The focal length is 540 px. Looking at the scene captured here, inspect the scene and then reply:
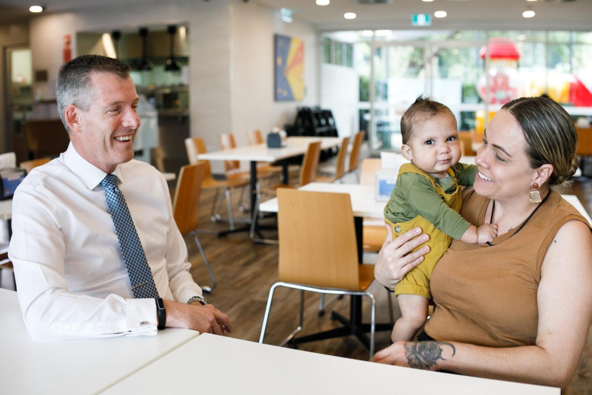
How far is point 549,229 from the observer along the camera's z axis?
4.21ft

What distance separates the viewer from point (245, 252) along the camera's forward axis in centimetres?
499

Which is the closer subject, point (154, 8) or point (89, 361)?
point (89, 361)

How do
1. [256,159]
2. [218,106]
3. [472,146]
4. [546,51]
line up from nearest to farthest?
[256,159] → [472,146] → [218,106] → [546,51]

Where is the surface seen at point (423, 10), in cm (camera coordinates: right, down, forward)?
(249, -367, 1066)

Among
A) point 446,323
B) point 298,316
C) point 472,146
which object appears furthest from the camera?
point 472,146

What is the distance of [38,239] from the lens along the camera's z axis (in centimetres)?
141

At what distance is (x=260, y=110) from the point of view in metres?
10.6

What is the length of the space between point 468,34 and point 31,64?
31.5 ft

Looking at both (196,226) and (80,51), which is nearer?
(196,226)

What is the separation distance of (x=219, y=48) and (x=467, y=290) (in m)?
8.70

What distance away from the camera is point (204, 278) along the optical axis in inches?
166

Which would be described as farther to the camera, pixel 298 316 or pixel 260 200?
pixel 260 200

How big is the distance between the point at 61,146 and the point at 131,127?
8552 mm

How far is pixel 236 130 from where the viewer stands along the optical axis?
9773mm

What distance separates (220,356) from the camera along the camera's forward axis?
1174 millimetres

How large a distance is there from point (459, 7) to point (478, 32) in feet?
8.47

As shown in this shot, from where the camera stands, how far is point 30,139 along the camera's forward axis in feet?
30.0

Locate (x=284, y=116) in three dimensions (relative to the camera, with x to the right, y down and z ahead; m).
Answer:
(-0.25, -1.75, 11.73)

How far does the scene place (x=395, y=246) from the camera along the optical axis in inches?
66.1

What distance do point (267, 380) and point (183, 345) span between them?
0.27 meters

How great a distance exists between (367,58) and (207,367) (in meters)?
13.1

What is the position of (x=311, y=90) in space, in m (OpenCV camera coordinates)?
(0.37, -2.59, 13.17)
